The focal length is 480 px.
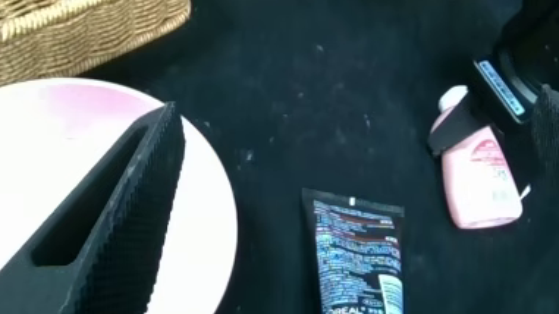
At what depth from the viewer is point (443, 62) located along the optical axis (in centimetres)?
41.1

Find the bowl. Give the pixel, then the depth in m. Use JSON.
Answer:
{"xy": [6, 188], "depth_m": 0.257}

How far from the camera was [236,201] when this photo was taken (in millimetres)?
307

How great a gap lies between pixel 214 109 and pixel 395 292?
0.17 metres

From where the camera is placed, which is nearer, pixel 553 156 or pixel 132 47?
pixel 553 156

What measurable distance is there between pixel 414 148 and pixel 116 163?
301 mm

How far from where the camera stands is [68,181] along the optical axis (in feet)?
0.91

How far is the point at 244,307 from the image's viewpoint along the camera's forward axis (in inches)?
11.11

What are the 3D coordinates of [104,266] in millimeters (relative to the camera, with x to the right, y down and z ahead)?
(-27, 17, 78)

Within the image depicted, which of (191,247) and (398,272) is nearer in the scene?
(191,247)

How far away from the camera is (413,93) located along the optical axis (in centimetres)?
38.6

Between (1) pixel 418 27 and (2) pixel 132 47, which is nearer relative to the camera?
(2) pixel 132 47

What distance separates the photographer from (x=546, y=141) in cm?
10.8

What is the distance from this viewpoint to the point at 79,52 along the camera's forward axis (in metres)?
0.30

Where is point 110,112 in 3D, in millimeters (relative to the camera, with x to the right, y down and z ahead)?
(-86, -23, 251)

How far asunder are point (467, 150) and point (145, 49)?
0.24m

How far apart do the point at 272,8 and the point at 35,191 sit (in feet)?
0.72

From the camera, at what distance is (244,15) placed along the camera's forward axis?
372 millimetres
